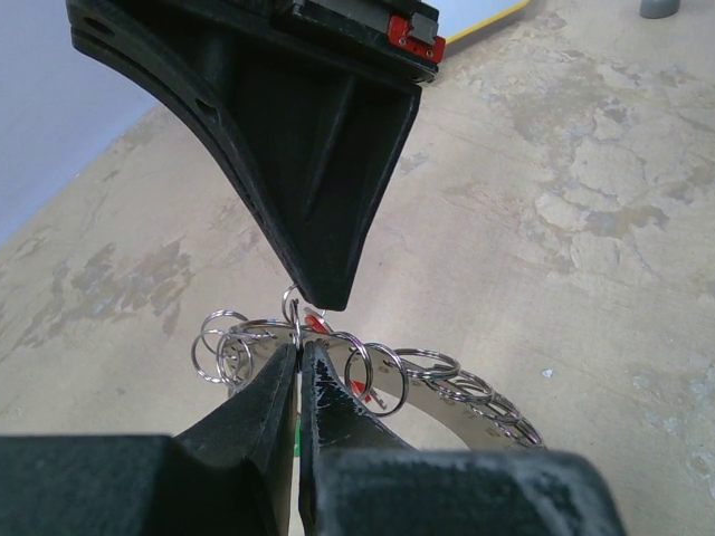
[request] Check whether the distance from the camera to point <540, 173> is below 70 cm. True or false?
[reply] true
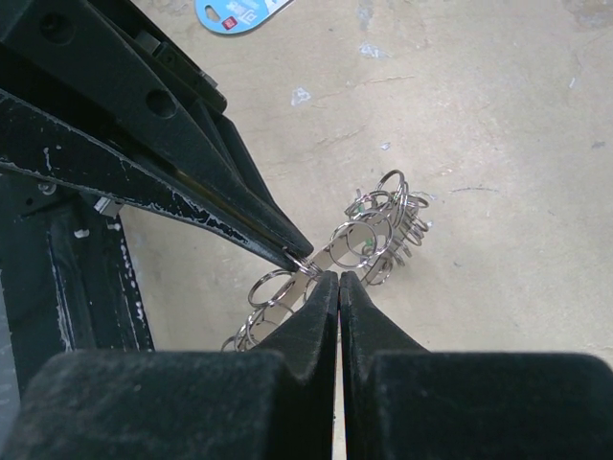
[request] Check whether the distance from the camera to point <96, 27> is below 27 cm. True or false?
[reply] true
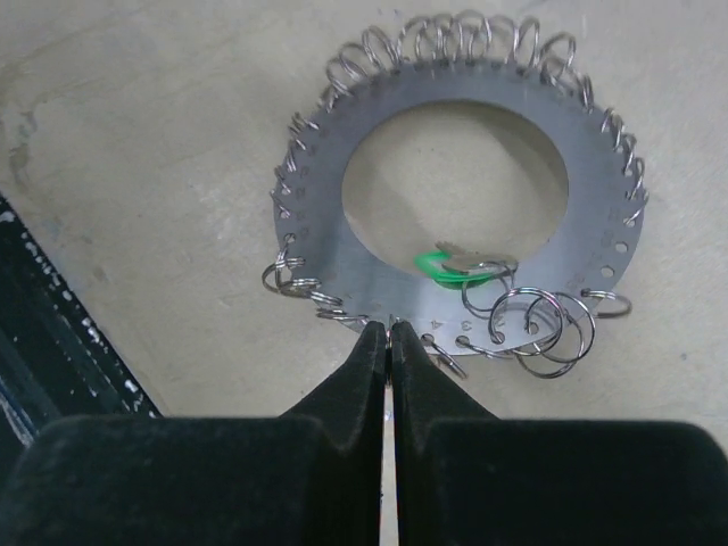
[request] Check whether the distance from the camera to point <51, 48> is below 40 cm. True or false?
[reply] true
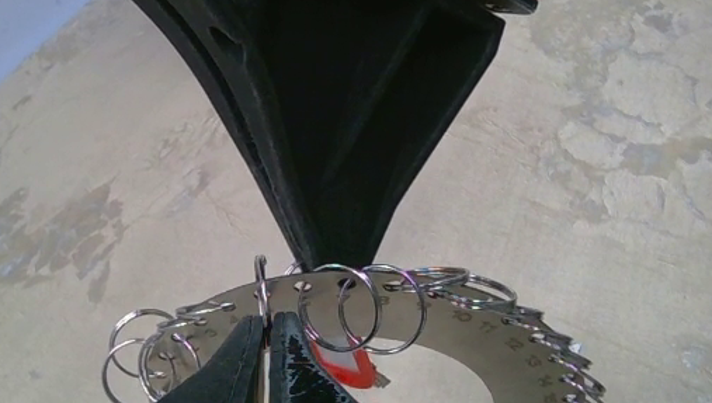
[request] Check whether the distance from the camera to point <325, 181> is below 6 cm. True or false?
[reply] false
